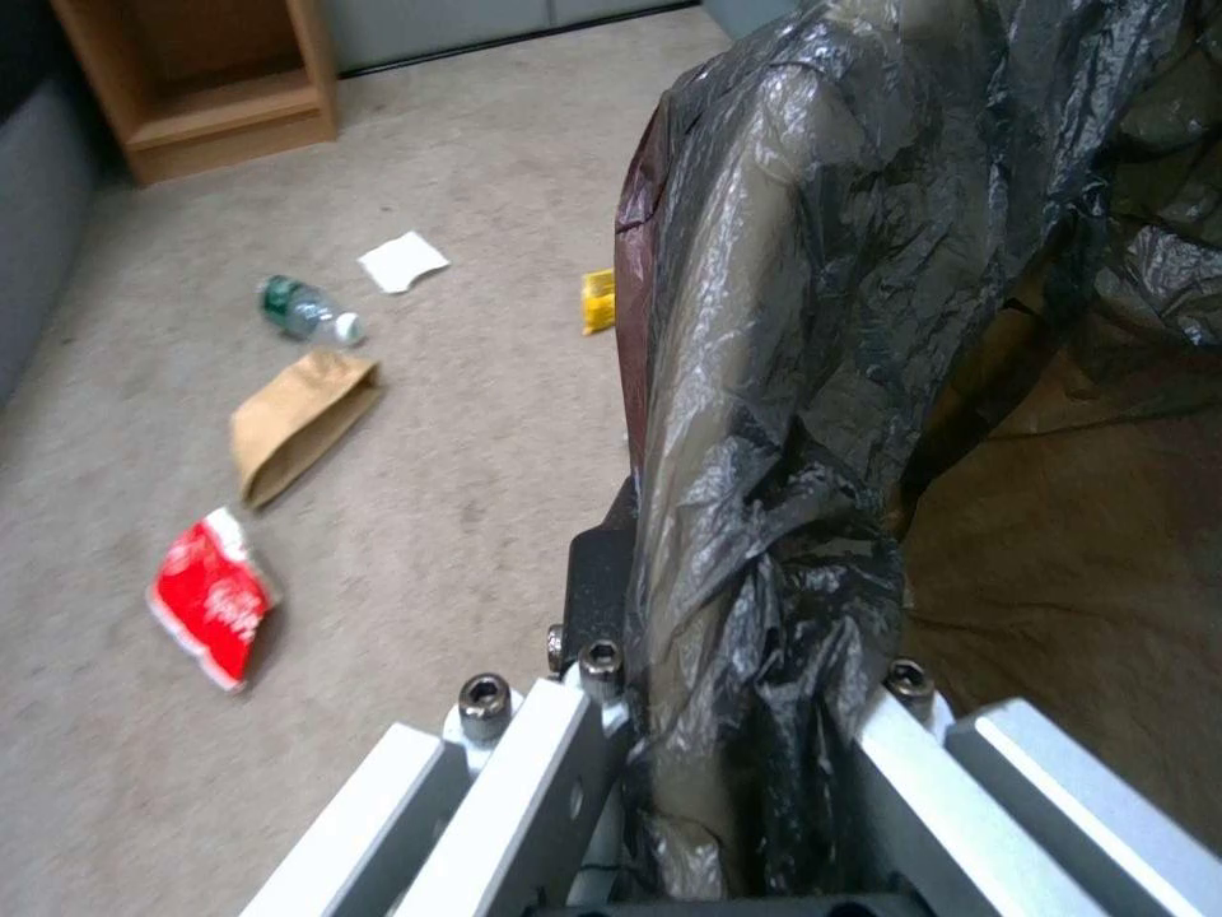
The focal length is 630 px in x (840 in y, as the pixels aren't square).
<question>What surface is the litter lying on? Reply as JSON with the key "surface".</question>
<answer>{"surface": "carpeted floor"}</answer>
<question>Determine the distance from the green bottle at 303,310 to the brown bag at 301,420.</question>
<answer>22.6 centimetres or so.</answer>
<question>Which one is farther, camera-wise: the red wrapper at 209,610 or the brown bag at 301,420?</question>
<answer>The brown bag is further away.</answer>
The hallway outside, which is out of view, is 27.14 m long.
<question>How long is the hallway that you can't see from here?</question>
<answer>The hallway is 27.14 m long.</answer>
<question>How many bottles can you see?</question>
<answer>Just one</answer>
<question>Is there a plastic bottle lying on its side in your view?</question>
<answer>Yes, a plastic bottle is lying on its side.</answer>
